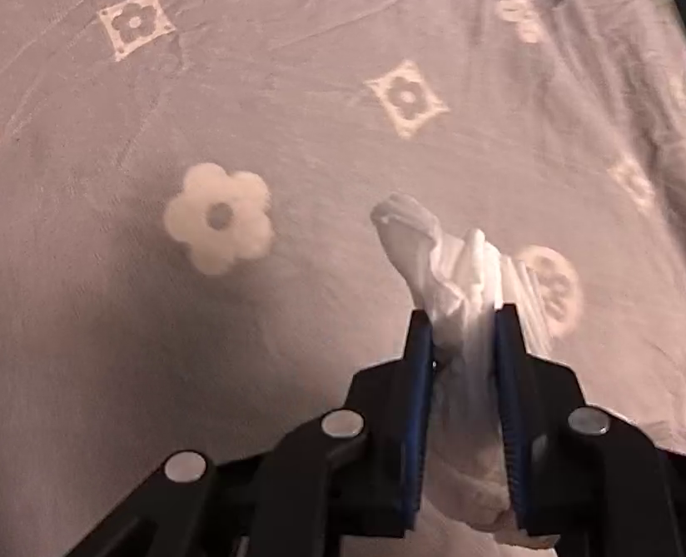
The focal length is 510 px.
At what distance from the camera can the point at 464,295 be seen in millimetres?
117

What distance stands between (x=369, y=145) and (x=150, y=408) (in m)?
0.154

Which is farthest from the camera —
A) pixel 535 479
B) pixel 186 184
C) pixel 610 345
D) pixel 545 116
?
pixel 545 116

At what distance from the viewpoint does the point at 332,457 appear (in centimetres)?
7.5

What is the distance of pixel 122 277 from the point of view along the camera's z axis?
18.9 centimetres

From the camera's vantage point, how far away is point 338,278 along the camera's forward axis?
0.705ft

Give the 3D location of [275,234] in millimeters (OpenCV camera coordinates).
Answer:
(-29, -18, 213)

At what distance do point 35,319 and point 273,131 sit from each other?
0.437 ft

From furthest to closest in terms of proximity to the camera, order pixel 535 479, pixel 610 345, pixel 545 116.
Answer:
pixel 545 116 → pixel 610 345 → pixel 535 479

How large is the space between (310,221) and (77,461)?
13.9cm

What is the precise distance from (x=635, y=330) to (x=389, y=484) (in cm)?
23.5

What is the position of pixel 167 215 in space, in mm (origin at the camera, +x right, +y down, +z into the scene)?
(-73, -23, 202)

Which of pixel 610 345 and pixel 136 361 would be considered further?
pixel 610 345

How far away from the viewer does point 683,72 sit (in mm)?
331

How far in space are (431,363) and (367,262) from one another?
0.115 metres

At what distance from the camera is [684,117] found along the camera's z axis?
0.996ft

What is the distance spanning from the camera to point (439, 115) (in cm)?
25.6

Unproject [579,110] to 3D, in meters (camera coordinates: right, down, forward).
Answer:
(0.148, -0.106, 0.286)

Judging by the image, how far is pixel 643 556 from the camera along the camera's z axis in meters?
0.045

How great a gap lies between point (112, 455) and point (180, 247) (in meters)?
0.086

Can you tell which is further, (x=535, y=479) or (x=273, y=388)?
(x=273, y=388)

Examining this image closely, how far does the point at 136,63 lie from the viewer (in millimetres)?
215

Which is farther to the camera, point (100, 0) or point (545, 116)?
point (545, 116)
